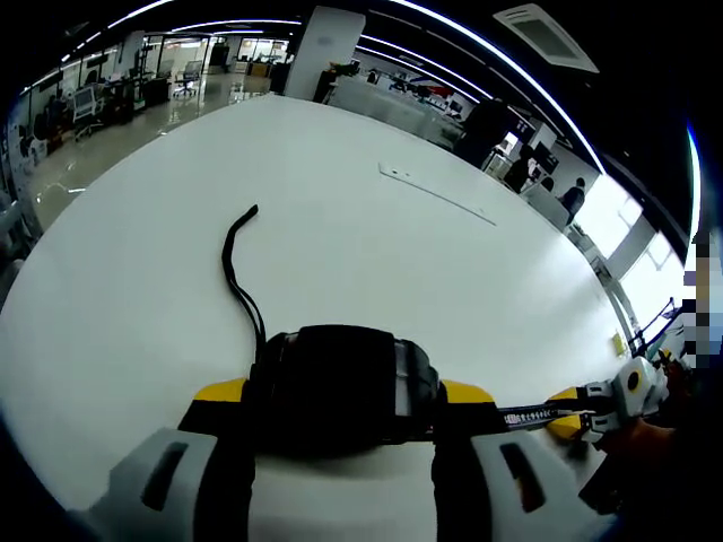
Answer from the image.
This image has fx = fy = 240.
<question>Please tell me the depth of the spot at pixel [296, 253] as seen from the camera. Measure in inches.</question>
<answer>Approximately 8.4 inches.</answer>
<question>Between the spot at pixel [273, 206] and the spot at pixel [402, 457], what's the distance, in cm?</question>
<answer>roughly 26.5 centimetres</answer>
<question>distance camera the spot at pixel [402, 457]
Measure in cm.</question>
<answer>Roughly 12.5 centimetres from the viewpoint.</answer>
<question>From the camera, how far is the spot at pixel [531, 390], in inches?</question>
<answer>Close to 7.7 inches.</answer>
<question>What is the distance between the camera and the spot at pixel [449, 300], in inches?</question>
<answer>About 9.5 inches.</answer>
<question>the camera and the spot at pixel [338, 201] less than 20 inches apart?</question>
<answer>Yes.</answer>
